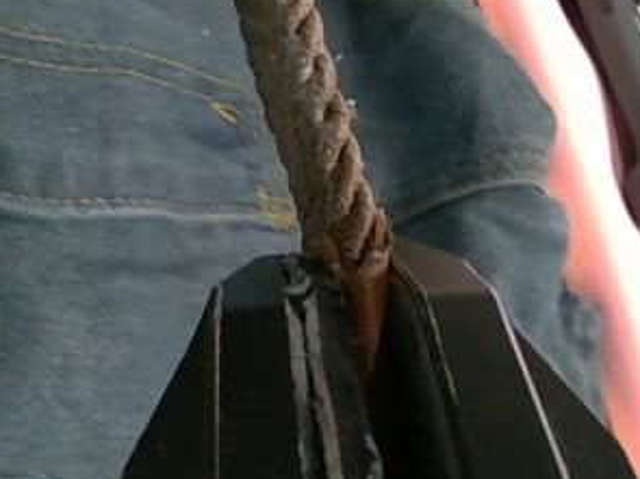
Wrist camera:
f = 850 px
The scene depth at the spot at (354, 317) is 3 in.
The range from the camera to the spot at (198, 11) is 10 in.
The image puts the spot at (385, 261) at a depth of 3 in.
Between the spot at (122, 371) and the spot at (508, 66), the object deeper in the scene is the spot at (508, 66).
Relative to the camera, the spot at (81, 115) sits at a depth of 8 in.
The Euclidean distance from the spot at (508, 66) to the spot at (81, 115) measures 6 in.
